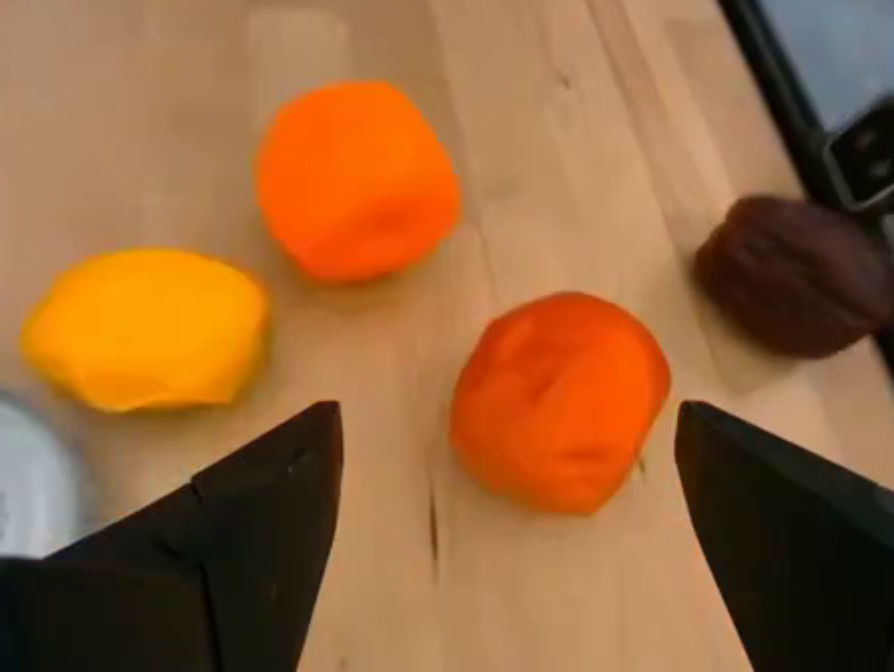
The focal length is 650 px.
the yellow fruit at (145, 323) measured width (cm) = 5
